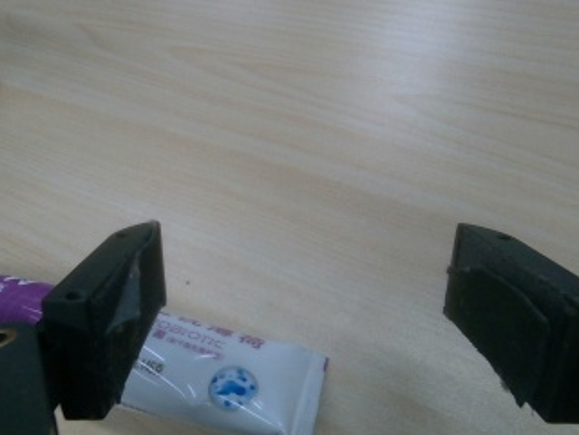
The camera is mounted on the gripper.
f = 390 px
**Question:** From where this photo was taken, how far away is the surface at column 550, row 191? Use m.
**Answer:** Close to 0.168m.

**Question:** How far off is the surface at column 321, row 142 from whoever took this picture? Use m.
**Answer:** It's about 0.192m away.

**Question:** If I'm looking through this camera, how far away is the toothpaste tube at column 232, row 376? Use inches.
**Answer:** Roughly 4.1in.

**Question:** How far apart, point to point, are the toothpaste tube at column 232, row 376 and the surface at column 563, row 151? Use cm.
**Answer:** That's roughly 17.2cm.

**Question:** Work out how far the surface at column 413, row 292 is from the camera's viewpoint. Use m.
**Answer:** Depth: 0.148m.

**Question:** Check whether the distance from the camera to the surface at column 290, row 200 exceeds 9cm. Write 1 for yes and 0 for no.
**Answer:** 1

